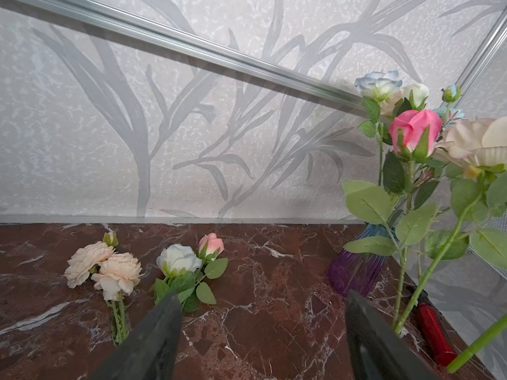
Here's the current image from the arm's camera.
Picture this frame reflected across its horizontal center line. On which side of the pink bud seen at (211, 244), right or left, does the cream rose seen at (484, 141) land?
right
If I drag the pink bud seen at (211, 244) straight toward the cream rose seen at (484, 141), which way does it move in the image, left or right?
right
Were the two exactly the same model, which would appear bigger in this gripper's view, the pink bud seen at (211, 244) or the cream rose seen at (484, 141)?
the cream rose
